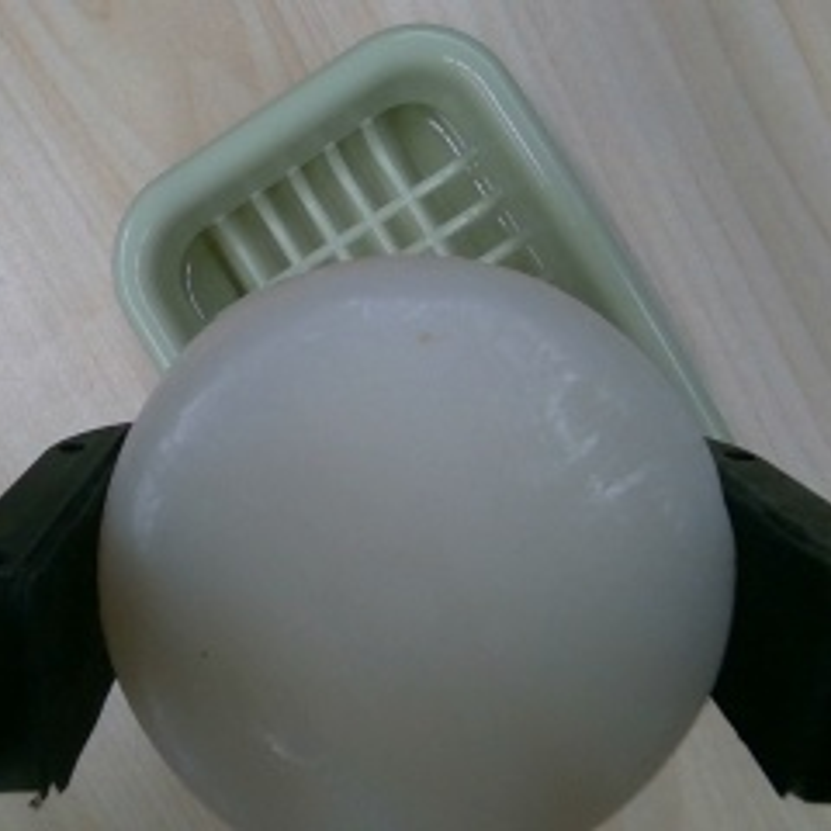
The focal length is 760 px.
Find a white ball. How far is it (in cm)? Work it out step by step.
Position in the image: (417, 545)
Endpoints: (105, 543), (728, 543)
Size in the image = 728 - 105 = 623 px
Physical size ~ 6.3 cm
Depth = focal length * physical size / size in the image = 760 * 6.3 / 623 = 7.7 cm
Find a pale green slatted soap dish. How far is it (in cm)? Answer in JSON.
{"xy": [396, 161], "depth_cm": 15.2}
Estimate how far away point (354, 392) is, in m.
0.071
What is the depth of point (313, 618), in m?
0.072
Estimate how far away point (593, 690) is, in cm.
7.2
